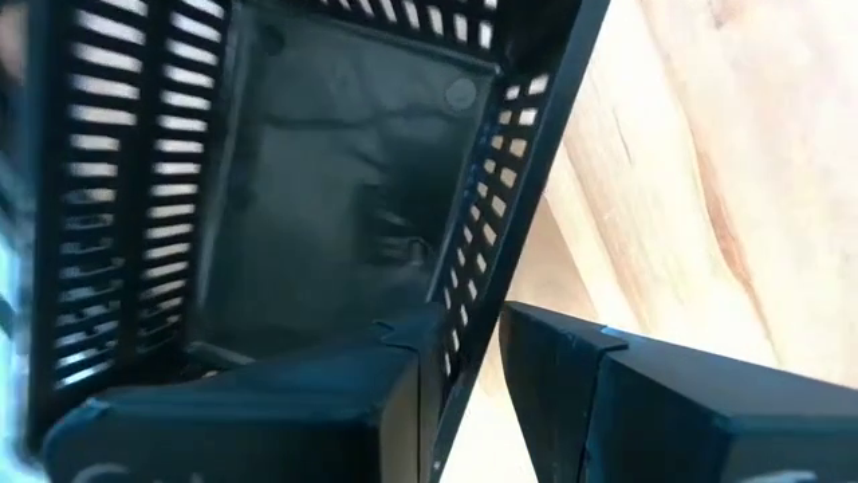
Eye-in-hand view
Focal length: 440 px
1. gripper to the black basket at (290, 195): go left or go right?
Left
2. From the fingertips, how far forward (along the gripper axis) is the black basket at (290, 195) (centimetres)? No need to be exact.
Approximately 7 cm
